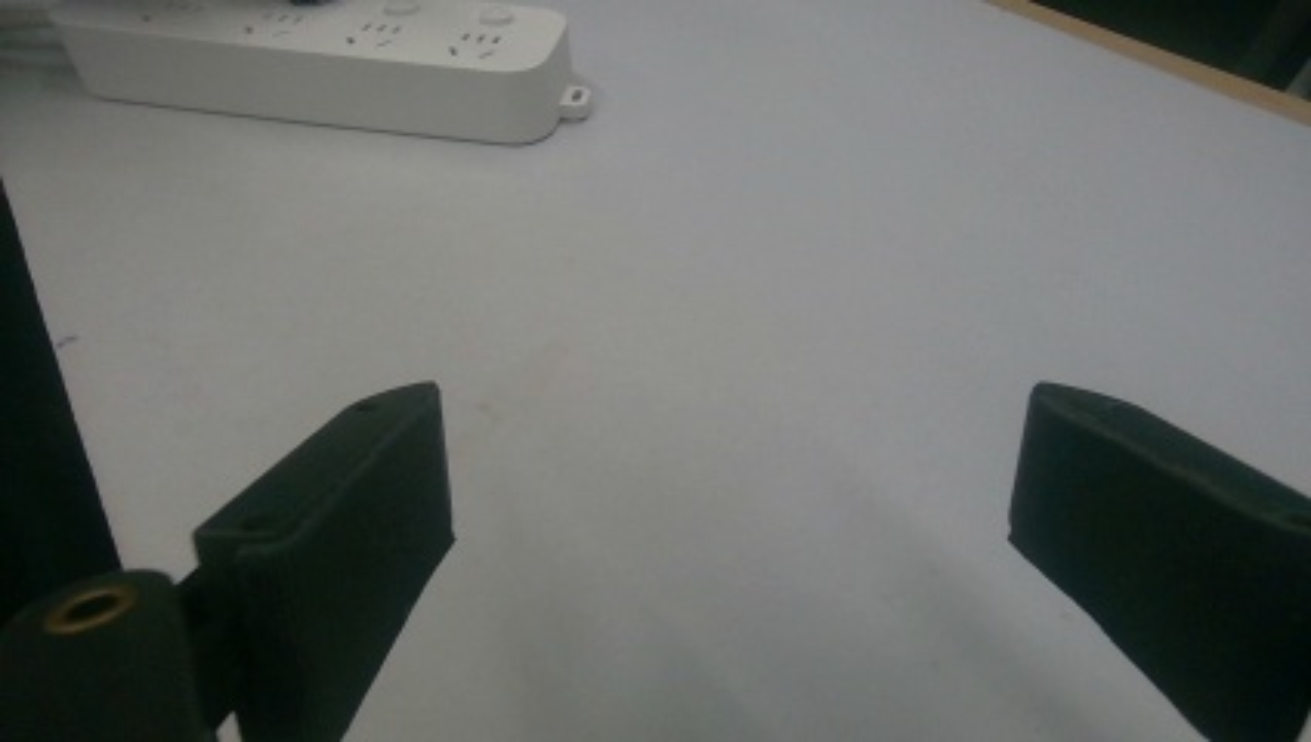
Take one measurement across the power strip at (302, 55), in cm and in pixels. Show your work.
True span ≈ 20.0 cm
Edge pixels: (64, 33), (572, 80)
Span in pixels = √((572 - 64)² + (80 - 33)²) = 510 px
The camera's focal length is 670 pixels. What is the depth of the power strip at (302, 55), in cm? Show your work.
Distance from the camera = focal length · true span / span in pixels = 670 · 20.0 / 510 = 26.3 cm
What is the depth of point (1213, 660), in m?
0.07
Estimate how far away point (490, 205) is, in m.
0.25
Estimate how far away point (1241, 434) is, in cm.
19.2
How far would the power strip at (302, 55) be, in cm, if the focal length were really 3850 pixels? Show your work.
Distance from the camera = focal length · true span / span in pixels = 3850 · 20.0 / 510 = 151.0 cm
